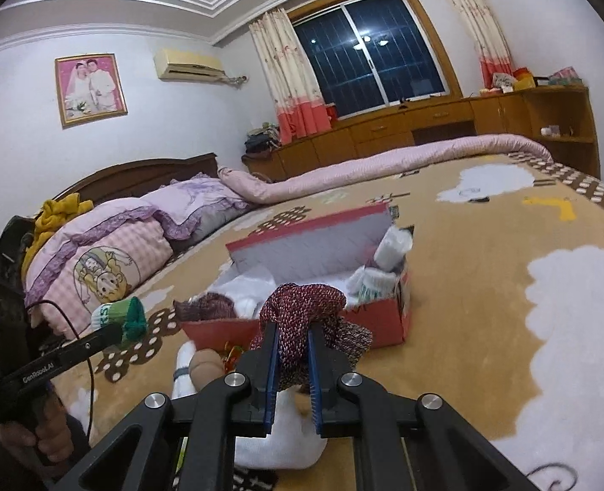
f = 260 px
**Question:** From where this photo was taken, how far away is the red box? (Unit: centimeters) A rough figure will do. If it isn't there, say 'None'.
**Answer:** approx. 21 centimeters

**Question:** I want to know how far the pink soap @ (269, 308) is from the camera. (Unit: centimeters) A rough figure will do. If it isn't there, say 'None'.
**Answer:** None

**Question:** Locate the rolled pink quilt and estimate the distance from the camera (centimeters). If it isn't there, say 'None'.
**Answer:** (400, 155), 105 centimeters

**Question:** I need to know which of the surface at (204, 279) and the surface at (359, 405) is farther from the camera.
**Answer:** the surface at (204, 279)

**Question:** In this image, is the surface at (111, 348) over 8 centimeters away from the camera? Yes or no?
**Answer:** yes

**Question:** does the maroon knitted sock @ (298, 313) exceed 30 centimeters in distance from the camera
Yes or no? If it isn't there, say 'None'.
**Answer:** no

